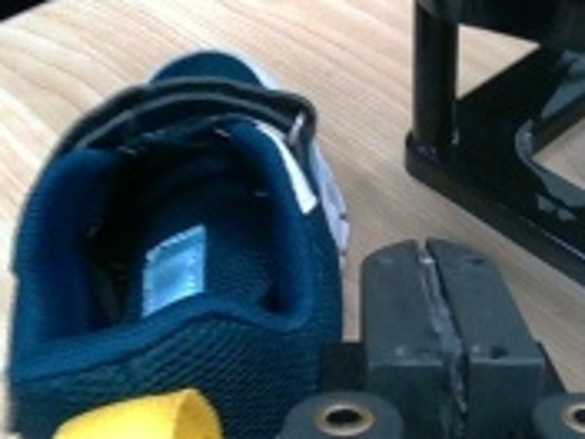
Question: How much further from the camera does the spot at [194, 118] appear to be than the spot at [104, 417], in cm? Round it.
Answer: From the viewpoint, the spot at [194, 118] is farther than the spot at [104, 417] by approximately 7 centimetres.

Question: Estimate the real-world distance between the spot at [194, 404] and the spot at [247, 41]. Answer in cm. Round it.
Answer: The spot at [194, 404] and the spot at [247, 41] are 29 centimetres apart.

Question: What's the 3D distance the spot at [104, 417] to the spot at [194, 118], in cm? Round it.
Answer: Measured in 3D, the distance from the spot at [104, 417] to the spot at [194, 118] is 9 centimetres.

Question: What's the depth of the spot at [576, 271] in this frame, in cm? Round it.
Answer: From the lens, the spot at [576, 271] is about 24 centimetres away.

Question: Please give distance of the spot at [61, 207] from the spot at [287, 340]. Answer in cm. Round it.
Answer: The direct distance between the spot at [61, 207] and the spot at [287, 340] works out to 7 centimetres.

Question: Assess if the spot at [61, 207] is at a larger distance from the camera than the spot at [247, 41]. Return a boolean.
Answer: False

